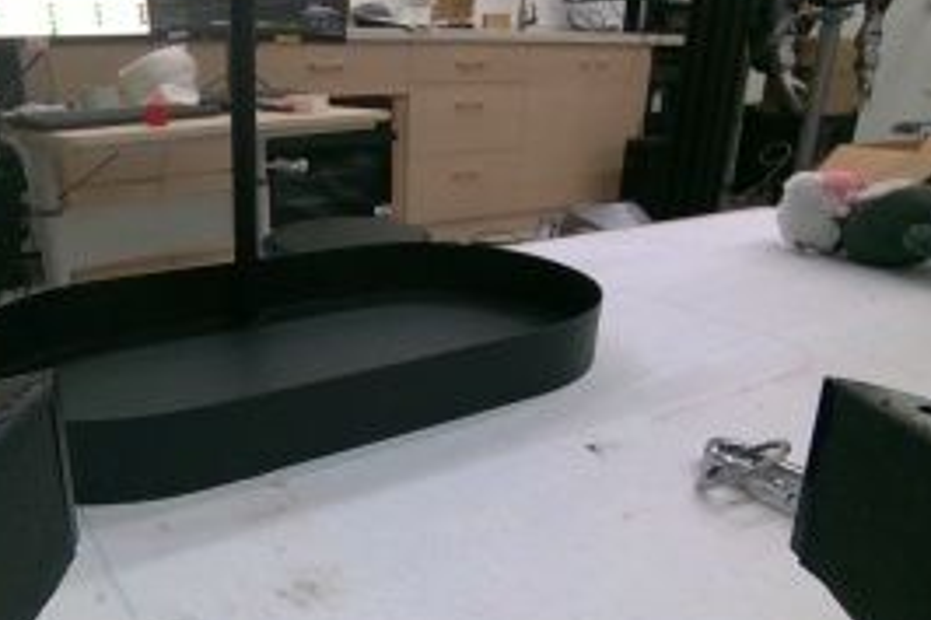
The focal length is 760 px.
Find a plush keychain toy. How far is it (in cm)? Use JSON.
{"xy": [894, 225], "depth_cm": 48.6}
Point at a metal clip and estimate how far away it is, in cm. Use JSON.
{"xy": [750, 467], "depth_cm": 24.8}
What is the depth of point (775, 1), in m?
3.209
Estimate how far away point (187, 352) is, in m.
0.363
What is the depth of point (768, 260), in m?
0.514
